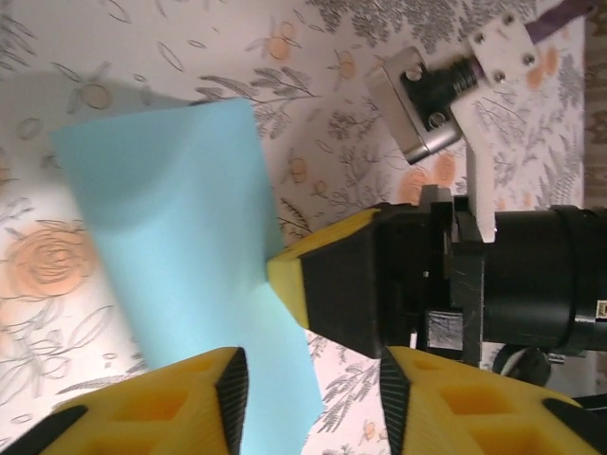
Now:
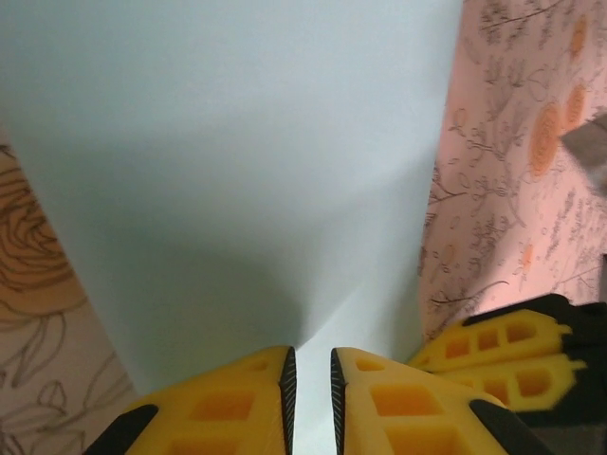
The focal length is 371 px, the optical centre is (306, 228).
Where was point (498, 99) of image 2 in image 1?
[356, 172]
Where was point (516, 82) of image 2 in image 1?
[372, 160]
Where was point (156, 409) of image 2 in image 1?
on the gripper
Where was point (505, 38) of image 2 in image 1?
[354, 134]
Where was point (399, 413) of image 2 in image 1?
on the gripper
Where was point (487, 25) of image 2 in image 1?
[336, 129]
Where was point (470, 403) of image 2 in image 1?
on the gripper
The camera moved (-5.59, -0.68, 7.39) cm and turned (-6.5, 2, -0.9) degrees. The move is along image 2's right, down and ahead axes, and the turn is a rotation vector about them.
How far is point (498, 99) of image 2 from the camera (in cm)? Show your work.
Same point in image 1: (356, 172)
Lens distortion: small
With the camera's turn undone = (356, 172) rotated by (6.5, -2, 0.9) degrees = (345, 129)
Parallax in x = 345 - 498 = -153 px
Pixels from centre = 345 - 306 = 39 px
Depth = (focal length * move right - pixels from centre * move ahead) / parallax = (371 * (-5.59) - 39 * 7.39) / (-153) = (-2073.89 - 288.21) / (-153) = -2362.1 / (-153) = 15.4 cm
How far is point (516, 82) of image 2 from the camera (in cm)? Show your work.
Same point in image 1: (372, 160)
Lens distortion: small
With the camera's turn undone = (372, 160) rotated by (6.5, -2, 0.9) degrees = (362, 117)
Parallax in x = 362 - 516 = -154 px
Pixels from centre = 362 - 306 = 56 px
Depth = (focal length * move right - pixels from centre * move ahead) / parallax = (371 * (-5.59) - 56 * 7.39) / (-154) = (-2073.89 - 413.84) / (-154) = -2487.73 / (-154) = 16.2 cm
